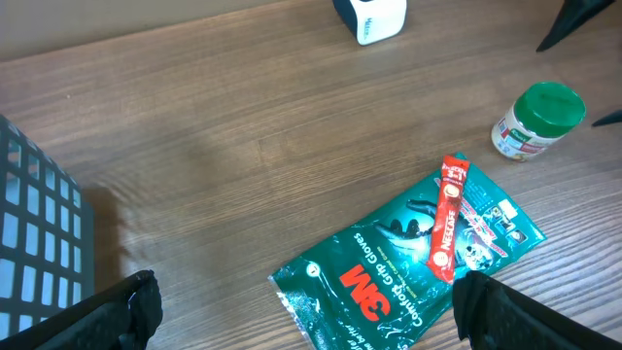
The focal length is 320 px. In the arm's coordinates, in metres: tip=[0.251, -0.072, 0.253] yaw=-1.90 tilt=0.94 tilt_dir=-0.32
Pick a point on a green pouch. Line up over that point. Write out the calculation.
Green pouch: pixel (363, 296)
Where the gripper would land: (312, 324)
Gap right in the image ~ 0.053 m
Gap up in the image ~ 0.027 m
Image right, in the arm's axes = (cos(yaw), sin(yaw)) = (cos(-1.90), sin(-1.90)) = (-0.323, -0.946)
Image up, in the arm's axes = (-sin(yaw), cos(yaw)) = (0.946, -0.323)
Move = gap right * image right + gap up * image up = 0.053 * (-0.323, -0.946) + 0.027 * (0.946, -0.323) = (0.008, -0.059) m
New position = tip + move = (0.251, -0.072) + (0.008, -0.059) = (0.259, -0.131) m
Distance to move = sqrt(0.008**2 + (-0.059)**2) = 0.060 m
Lined up before the move (within 0.02 m)? 0.060 >= 0.02, so no
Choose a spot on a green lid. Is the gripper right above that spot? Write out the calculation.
Green lid: pixel (549, 107)
Where the gripper would land: (312, 324)
Gap right in the image ~ 0.261 m
Gap up in the image ~ 0.215 m
Image right, in the arm's axes = (cos(yaw), sin(yaw)) = (cos(-1.90), sin(-1.90)) = (-0.323, -0.946)
Image up, in the arm's axes = (-sin(yaw), cos(yaw)) = (0.946, -0.323)
Move = gap right * image right + gap up * image up = 0.261 * (-0.323, -0.946) + 0.215 * (0.946, -0.323) = (0.119, -0.316) m
New position = tip + move = (0.251, -0.072) + (0.119, -0.316) = (0.370, -0.388) m
Distance to move = sqrt(0.119**2 + (-0.316)**2) = 0.338 m
Lined up (within 0.02 m)? 0.338 >= 0.02, so no
